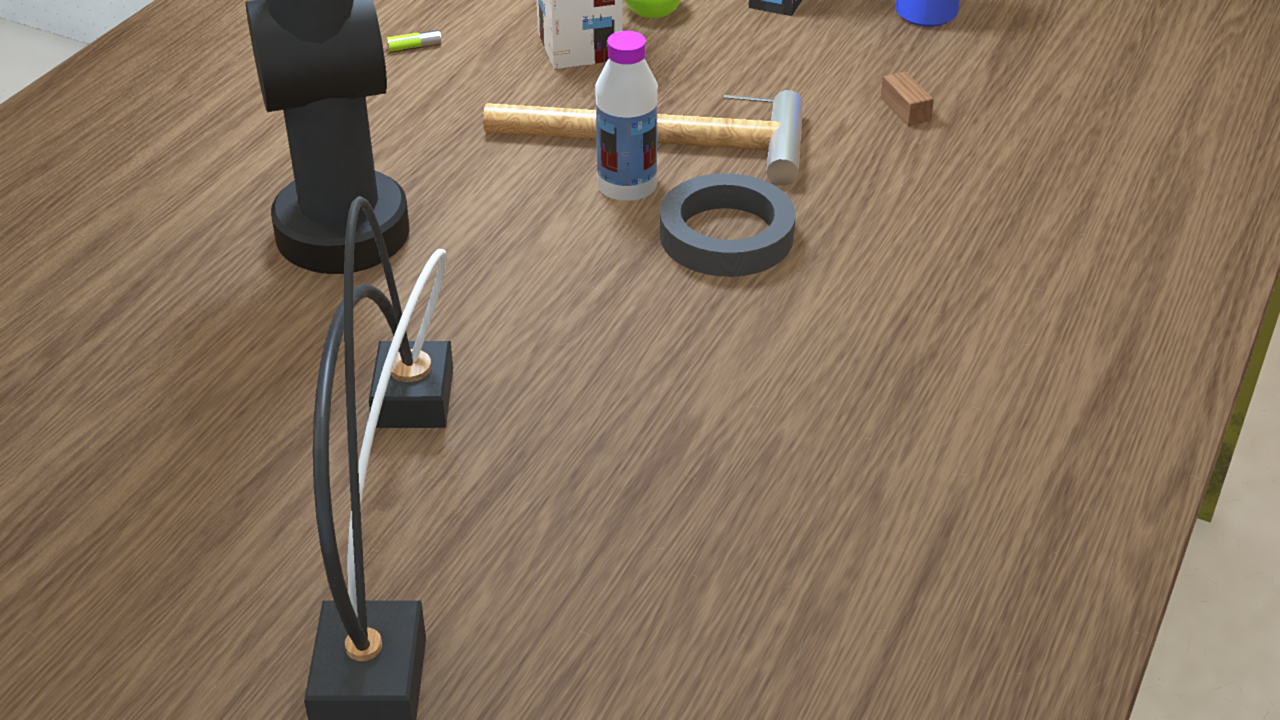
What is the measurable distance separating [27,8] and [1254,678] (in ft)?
8.41

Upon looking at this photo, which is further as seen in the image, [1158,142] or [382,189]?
[1158,142]

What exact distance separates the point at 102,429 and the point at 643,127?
48.3cm

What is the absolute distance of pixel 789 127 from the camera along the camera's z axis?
1420 mm

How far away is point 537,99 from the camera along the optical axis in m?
1.50

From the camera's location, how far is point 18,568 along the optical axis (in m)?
1.07

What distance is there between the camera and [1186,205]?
1379 mm

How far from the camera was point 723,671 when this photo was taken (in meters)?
1.01

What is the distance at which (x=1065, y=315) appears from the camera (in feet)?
4.16

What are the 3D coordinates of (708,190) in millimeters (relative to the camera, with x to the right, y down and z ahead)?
(56, -140, 1360)

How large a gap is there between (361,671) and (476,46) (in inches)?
30.75

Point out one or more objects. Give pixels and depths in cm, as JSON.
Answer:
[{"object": "block", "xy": [907, 98], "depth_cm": 146.1}, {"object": "bottle", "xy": [626, 121], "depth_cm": 133.2}]

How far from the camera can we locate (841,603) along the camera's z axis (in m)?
1.05

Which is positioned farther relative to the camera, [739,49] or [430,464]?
[739,49]

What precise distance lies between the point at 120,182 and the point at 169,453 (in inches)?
13.75

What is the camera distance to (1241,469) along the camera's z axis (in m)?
2.35

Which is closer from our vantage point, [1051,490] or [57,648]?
[57,648]

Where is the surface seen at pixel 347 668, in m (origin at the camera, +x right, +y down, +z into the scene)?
(-0.170, 0.179, 0.960)
